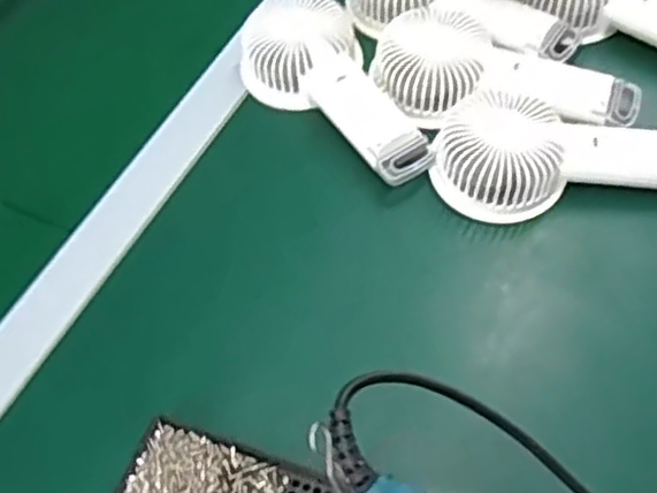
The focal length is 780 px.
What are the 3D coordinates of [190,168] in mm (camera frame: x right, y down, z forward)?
(-99, -56, 558)

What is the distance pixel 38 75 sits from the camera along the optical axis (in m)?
0.924

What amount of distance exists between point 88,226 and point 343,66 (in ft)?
0.677

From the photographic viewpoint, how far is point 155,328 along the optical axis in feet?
1.611

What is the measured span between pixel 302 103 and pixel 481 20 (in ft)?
0.479

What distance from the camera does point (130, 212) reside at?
53.5 centimetres

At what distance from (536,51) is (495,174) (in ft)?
0.397

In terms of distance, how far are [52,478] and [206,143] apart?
0.252 meters

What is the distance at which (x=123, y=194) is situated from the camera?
0.540 meters

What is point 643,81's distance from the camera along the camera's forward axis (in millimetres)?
554

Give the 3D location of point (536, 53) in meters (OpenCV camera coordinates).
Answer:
(0.148, -0.137, 0.549)

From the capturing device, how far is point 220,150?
1.830 feet

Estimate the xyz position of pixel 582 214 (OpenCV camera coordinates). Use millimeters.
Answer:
(165, -21, 502)

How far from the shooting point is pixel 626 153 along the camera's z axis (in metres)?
0.489

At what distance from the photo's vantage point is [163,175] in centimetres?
55.1

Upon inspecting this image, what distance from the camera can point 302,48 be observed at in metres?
0.546
